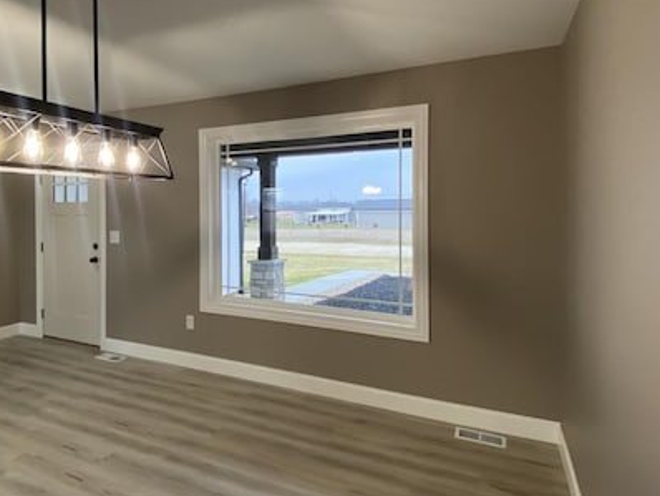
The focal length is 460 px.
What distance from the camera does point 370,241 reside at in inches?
143

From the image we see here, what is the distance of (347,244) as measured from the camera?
372 cm

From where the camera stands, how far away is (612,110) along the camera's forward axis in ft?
5.55

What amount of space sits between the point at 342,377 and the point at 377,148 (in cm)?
176

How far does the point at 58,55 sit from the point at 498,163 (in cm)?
293

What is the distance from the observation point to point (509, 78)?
3033 mm

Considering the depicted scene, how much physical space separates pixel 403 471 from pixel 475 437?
67 centimetres

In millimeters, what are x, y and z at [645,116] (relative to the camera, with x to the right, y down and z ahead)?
(840, -361, 1331)

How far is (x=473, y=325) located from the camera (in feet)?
10.7

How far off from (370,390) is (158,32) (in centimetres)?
282

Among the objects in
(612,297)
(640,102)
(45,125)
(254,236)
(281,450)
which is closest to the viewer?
(640,102)

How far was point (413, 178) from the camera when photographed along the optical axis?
334 cm

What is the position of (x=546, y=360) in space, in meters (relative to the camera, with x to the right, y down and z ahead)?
(1.32, 0.69, 3.11)

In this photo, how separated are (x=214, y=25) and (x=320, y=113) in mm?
1319

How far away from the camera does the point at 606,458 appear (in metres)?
1.88

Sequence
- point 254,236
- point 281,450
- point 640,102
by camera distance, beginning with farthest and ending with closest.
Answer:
point 254,236
point 281,450
point 640,102

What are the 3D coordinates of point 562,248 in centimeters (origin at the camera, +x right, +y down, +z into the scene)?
(138, -2, 297)

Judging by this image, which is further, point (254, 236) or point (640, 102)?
point (254, 236)

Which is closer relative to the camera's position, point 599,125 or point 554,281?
point 599,125

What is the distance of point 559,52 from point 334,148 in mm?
1599

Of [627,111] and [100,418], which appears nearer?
[627,111]

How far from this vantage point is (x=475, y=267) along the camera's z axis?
322 centimetres

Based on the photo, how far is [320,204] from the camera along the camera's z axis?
3.78 meters
